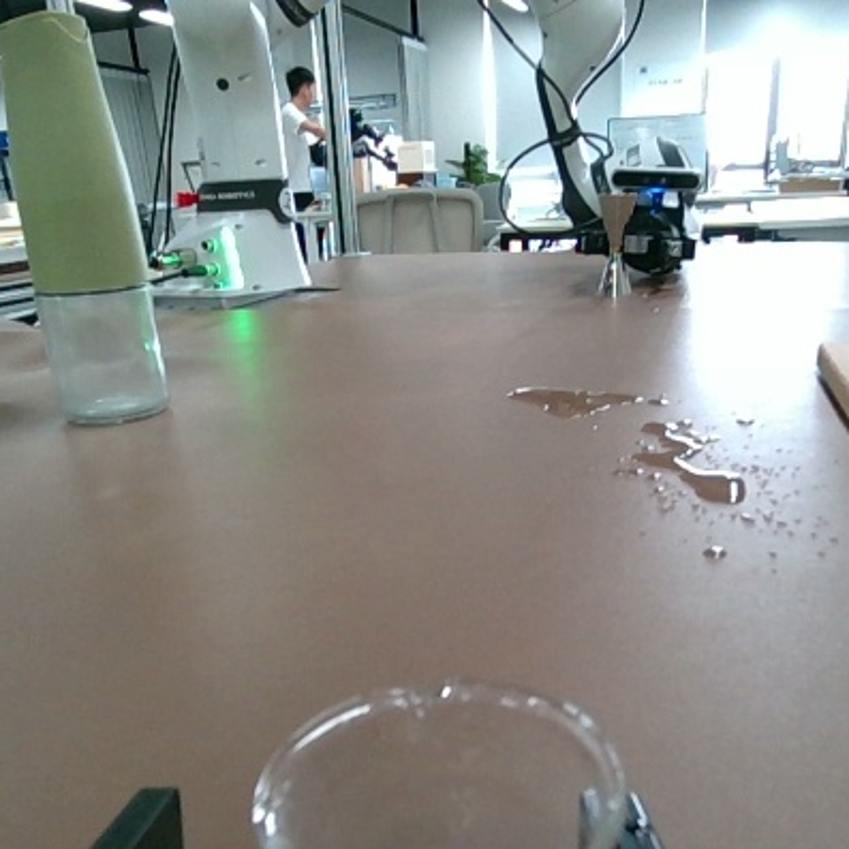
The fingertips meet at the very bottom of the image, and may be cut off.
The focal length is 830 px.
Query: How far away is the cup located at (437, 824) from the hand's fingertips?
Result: approx. 1.0 cm
